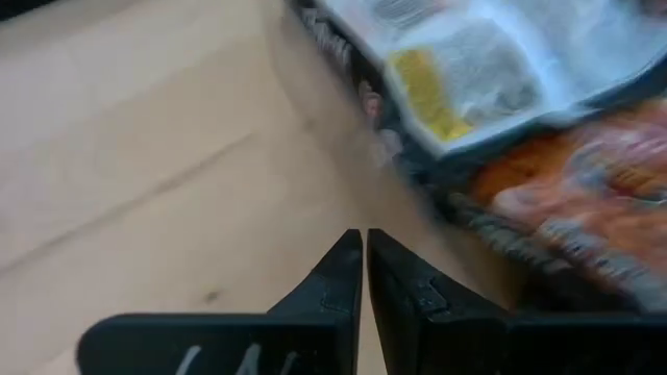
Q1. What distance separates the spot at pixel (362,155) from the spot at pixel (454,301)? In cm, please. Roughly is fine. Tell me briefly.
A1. approx 13 cm

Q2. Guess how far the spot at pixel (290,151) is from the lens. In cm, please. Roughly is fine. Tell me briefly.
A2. Maybe 18 cm.

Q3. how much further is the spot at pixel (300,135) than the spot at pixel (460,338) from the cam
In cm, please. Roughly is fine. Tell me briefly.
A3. Around 14 cm deeper.

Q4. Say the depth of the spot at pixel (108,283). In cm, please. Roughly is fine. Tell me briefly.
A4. About 15 cm from the camera.

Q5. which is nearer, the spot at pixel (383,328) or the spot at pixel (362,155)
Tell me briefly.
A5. The spot at pixel (383,328) is the nearer one.

